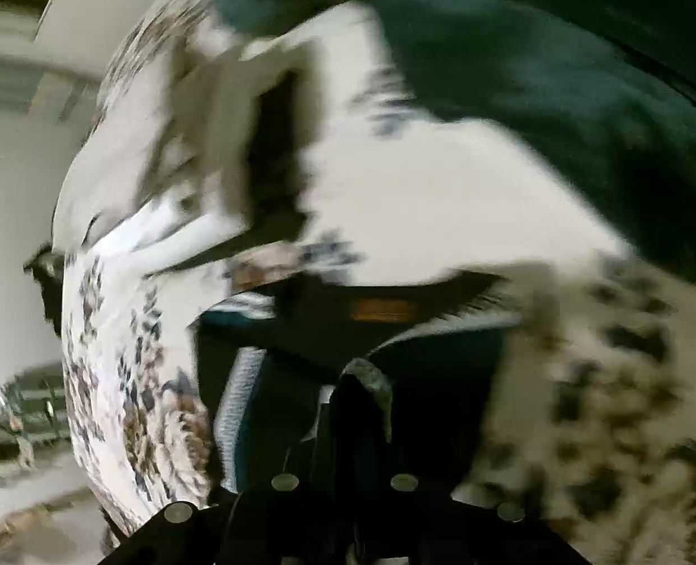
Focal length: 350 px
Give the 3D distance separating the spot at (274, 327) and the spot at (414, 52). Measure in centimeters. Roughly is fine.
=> I get 28 centimeters.
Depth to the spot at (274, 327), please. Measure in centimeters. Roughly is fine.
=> The spot at (274, 327) sits about 32 centimeters away.
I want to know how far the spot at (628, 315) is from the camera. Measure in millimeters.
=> Depth: 169 millimeters.
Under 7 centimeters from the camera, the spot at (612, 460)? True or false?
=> False.
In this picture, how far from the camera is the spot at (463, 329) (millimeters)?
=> Depth: 227 millimeters.
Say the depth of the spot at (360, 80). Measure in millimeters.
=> Roughly 296 millimeters from the viewpoint.
